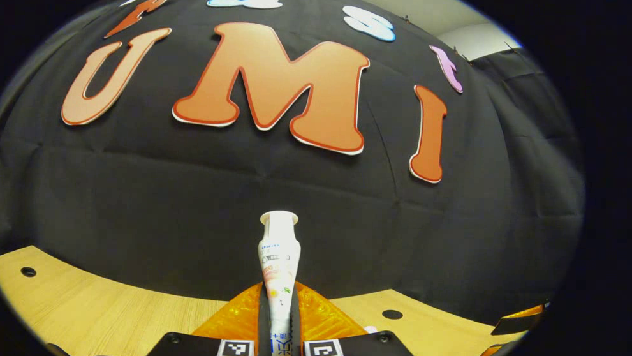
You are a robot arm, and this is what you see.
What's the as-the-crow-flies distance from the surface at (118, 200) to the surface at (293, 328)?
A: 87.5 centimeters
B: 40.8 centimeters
B
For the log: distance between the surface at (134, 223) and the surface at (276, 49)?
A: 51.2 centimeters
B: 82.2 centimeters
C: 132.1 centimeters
A
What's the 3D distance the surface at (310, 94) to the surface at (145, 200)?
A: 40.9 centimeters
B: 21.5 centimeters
A
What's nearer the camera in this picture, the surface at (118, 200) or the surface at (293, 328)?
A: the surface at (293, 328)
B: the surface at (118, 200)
A
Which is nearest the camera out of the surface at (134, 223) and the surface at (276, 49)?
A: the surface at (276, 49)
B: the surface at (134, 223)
B
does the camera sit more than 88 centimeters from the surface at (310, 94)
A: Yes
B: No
B
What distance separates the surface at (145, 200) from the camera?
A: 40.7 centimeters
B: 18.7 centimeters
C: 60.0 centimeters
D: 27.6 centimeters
D
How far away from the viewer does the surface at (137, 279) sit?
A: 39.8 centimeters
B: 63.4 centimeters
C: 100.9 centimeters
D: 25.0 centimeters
D
